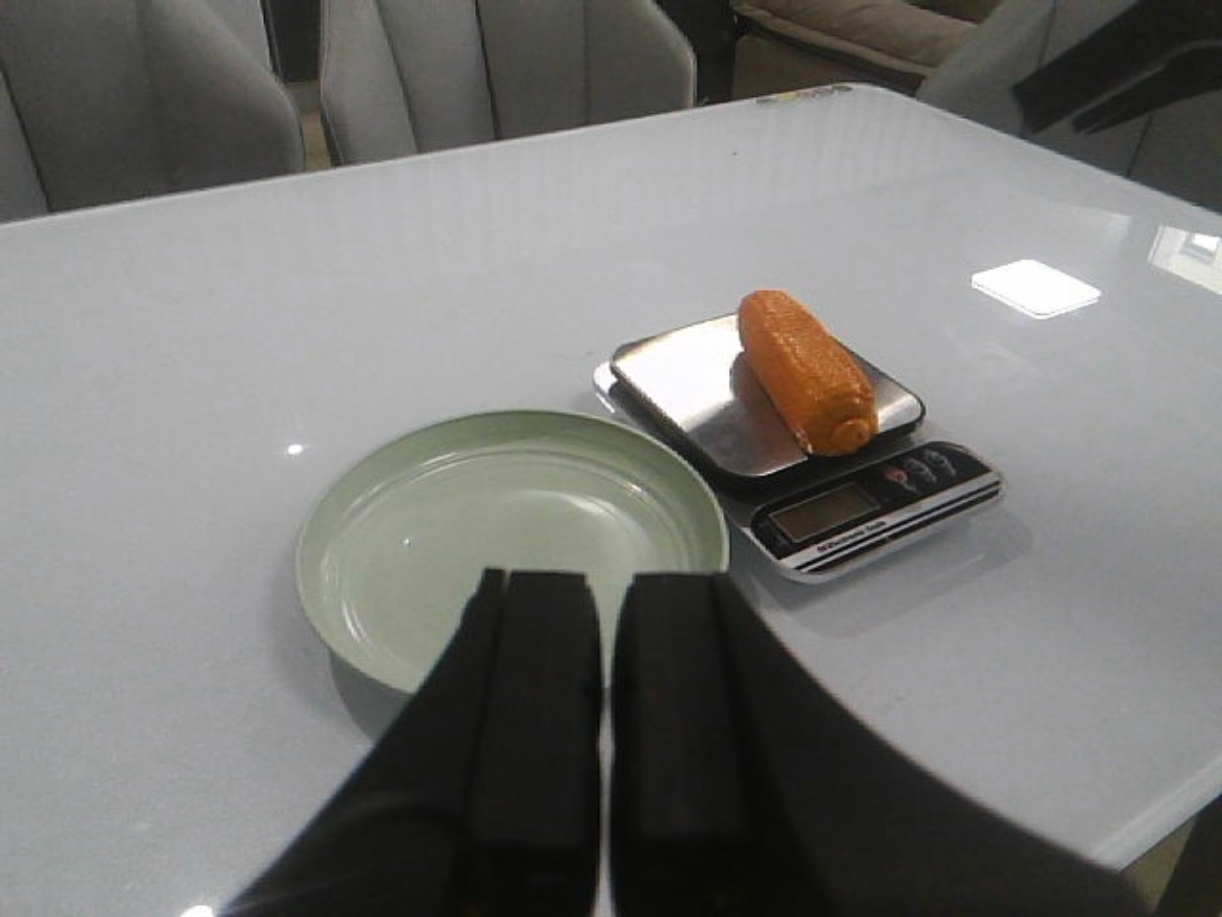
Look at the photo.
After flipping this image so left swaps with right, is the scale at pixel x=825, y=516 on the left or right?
Left.
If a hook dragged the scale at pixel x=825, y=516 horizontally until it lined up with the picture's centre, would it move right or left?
Left.
